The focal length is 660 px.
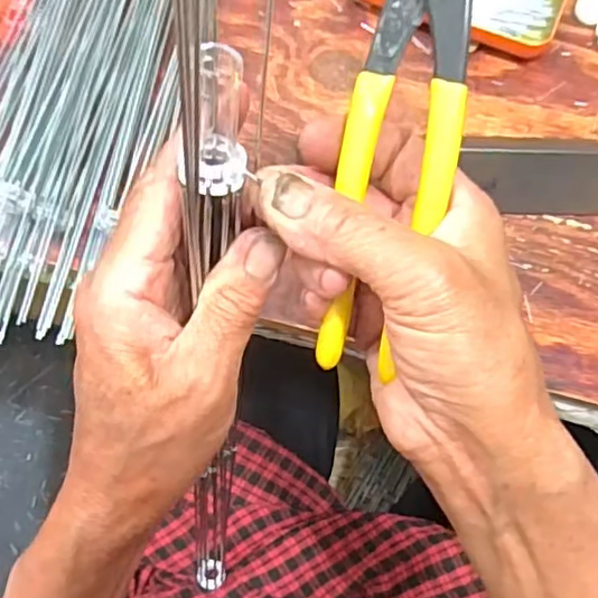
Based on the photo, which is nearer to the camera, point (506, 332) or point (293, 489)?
point (506, 332)

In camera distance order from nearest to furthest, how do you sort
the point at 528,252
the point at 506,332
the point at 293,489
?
the point at 506,332, the point at 528,252, the point at 293,489

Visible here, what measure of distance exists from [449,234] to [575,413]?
0.233 metres

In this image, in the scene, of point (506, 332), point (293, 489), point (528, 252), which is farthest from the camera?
point (293, 489)

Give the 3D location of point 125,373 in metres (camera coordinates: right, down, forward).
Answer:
(-0.059, 0.027, 0.227)

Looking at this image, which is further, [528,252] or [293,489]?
[293,489]

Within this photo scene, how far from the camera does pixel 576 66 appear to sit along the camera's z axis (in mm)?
465

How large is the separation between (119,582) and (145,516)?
4.7 cm

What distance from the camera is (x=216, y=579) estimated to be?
490 millimetres

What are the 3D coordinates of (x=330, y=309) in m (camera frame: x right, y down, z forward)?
(0.012, 0.005, 0.251)

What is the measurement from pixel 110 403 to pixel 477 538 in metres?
0.143

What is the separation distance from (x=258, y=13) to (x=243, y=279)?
30.4 cm

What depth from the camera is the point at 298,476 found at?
538 millimetres

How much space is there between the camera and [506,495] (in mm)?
219

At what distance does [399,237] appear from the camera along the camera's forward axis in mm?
211

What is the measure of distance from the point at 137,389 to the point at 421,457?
0.103m

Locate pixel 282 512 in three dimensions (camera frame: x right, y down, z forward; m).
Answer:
(-0.013, 0.175, 0.521)

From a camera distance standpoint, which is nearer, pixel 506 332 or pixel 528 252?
pixel 506 332

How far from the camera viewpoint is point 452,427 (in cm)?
21.7

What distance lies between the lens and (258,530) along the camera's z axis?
508mm

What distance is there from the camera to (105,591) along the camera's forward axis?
0.260m

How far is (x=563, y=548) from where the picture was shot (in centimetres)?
22.4

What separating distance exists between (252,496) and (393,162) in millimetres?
344
